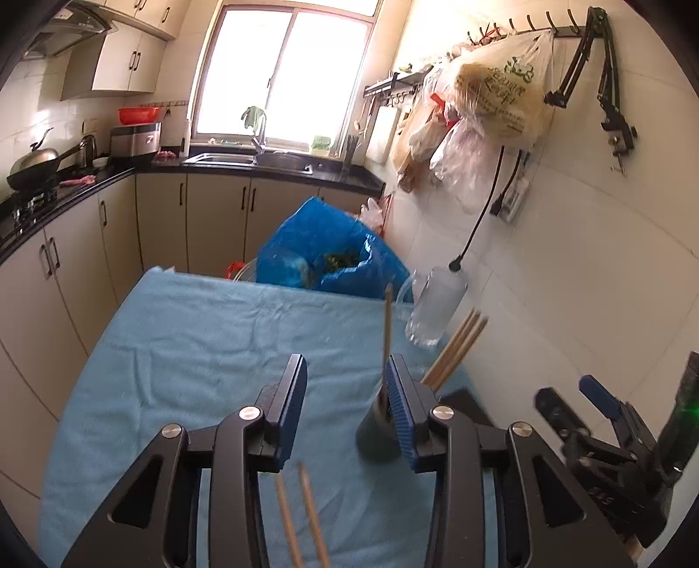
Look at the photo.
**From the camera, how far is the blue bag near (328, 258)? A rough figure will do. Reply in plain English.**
The estimated depth of the blue bag near (328, 258) from the camera is 34 inches.

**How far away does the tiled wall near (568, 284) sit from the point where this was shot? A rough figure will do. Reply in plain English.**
Measured from the camera, the tiled wall near (568, 284) is 15 inches away.

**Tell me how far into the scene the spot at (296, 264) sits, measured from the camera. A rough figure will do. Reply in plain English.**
The spot at (296, 264) is at a depth of 31 inches.

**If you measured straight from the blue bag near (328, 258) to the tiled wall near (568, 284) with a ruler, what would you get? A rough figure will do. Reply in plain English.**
The segment joining the blue bag near (328, 258) and the tiled wall near (568, 284) has a length of 27 inches.

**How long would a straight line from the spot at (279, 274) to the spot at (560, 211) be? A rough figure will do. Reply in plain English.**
The segment joining the spot at (279, 274) and the spot at (560, 211) has a length of 29 inches.

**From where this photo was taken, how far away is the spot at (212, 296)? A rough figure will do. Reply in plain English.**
Seen from the camera, the spot at (212, 296) lies at a depth of 19 inches.

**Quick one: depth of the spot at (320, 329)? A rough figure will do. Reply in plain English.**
Measured from the camera, the spot at (320, 329) is 20 inches away.

